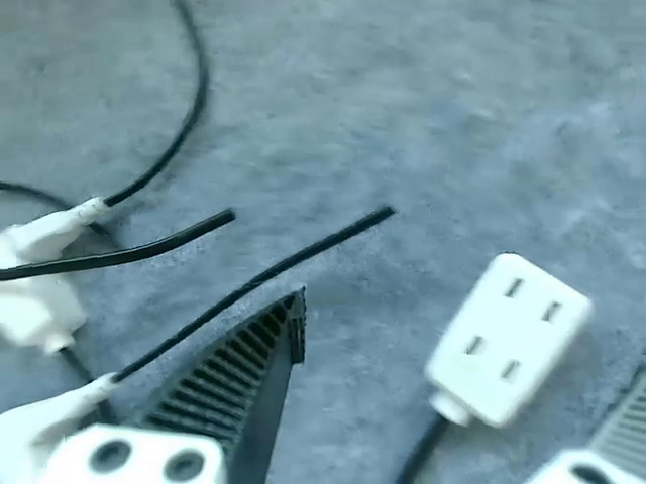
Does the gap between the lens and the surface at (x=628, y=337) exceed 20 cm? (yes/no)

No

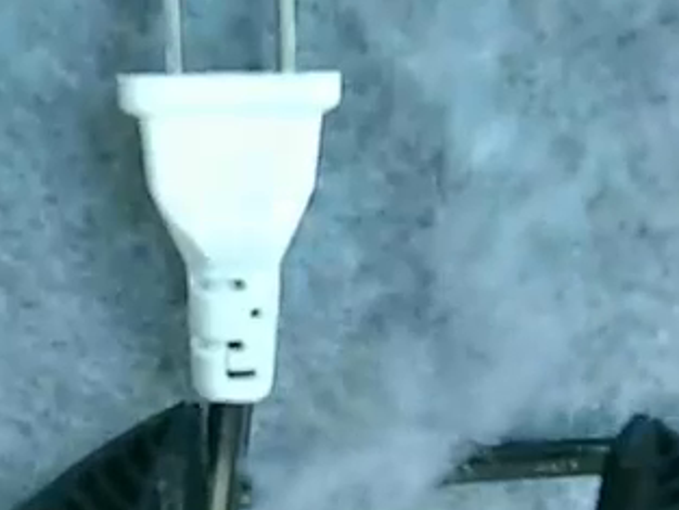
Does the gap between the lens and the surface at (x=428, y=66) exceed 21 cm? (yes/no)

No

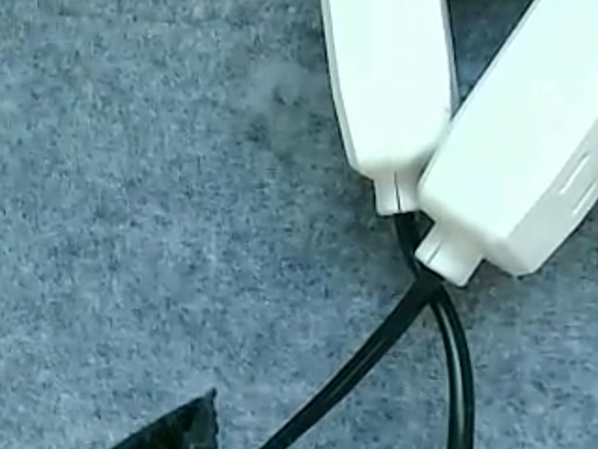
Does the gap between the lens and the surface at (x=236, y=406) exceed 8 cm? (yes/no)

Yes

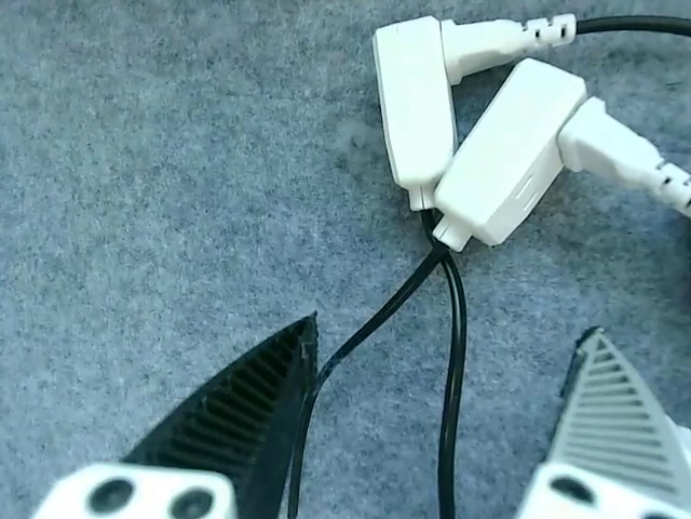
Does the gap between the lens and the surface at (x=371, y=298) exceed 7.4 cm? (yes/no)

Yes

